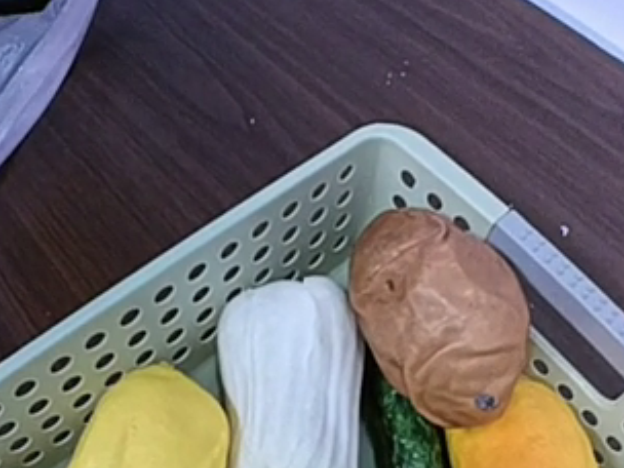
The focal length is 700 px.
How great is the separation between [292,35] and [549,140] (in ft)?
0.561

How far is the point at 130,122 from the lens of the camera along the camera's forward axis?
38.3 cm

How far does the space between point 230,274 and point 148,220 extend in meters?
0.097

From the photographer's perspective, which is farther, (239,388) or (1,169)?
(1,169)

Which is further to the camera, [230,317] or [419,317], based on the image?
[230,317]

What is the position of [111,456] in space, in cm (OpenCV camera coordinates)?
(-6.5, 7.3, 21.3)

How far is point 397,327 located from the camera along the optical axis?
0.235 metres

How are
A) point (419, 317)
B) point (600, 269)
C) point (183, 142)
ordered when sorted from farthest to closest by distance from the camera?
point (183, 142) → point (600, 269) → point (419, 317)

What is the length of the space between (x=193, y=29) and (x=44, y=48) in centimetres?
10.0

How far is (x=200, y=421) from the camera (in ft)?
0.763

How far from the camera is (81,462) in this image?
0.704 feet

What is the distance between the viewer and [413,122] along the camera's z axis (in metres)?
0.397

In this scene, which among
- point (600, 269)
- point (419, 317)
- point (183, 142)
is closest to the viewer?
point (419, 317)

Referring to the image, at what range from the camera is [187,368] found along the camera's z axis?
29.0 centimetres

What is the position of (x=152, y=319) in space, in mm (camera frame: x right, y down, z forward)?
(-58, 31, 247)

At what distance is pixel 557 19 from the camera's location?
470 mm

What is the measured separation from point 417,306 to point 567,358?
7.5cm

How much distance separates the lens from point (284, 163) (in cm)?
37.3

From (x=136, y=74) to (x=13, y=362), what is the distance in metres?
0.241

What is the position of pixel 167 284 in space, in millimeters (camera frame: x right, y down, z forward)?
(-51, 18, 240)

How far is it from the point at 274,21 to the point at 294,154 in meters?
0.118

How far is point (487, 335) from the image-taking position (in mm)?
221
